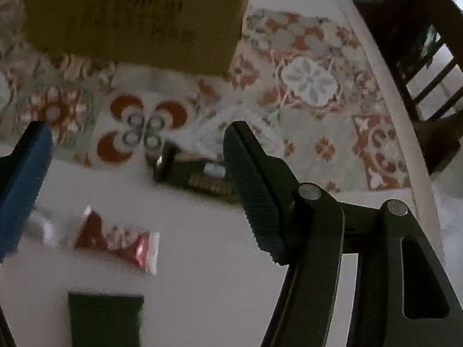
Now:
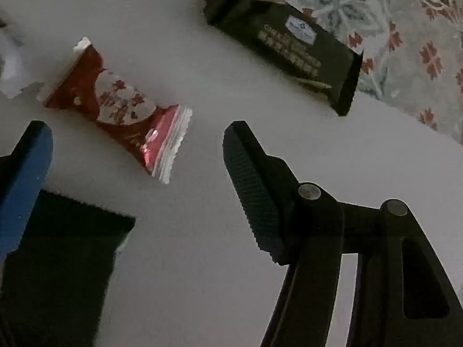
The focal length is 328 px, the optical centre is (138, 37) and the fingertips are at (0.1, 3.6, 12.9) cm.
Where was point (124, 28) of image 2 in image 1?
[108, 197]
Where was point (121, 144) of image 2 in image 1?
[124, 259]
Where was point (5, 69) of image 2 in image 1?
[45, 232]
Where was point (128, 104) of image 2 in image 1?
[122, 237]
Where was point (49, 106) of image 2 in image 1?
[77, 248]
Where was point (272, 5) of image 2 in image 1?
[192, 162]
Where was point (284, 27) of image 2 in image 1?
[202, 173]
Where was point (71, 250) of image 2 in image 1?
[108, 324]
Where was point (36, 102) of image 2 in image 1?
[69, 247]
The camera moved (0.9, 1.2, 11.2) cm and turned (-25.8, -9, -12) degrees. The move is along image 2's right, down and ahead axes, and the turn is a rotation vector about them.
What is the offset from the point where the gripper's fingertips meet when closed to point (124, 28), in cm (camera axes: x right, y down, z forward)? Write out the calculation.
Same point in image 1: (108, 197)
Lens distortion: too large to triangulate
Depth by eye ≈ 16.3 cm
Right of the camera = (x - centre x) * depth / focal length = (124 - 138) * 16.3 / 328 = -0.7 cm
Down from the camera = (y - centre y) * depth / focal length = (28 - 37) * 16.3 / 328 = -0.4 cm
From the fingertips = (right, down, depth) - fingertips = (-0.7, -0.4, 16.3) - (0.1, 3.6, 12.9) = (-0.8, -4.0, 3.4) cm
Between the fingers? no
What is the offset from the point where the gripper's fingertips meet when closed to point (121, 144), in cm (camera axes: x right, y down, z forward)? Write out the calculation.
Same point in image 1: (124, 259)
Lens distortion: too large to triangulate
Depth by eye ≈ 12.7 cm
Right of the camera ≈ -0.7 cm
Down from the camera ≈ 4.3 cm
From the fingertips = (right, down, depth) - fingertips = (-0.7, 4.3, 12.7) - (0.1, 3.6, 12.9) = (-0.8, 0.7, -0.2) cm
Between the fingers? yes
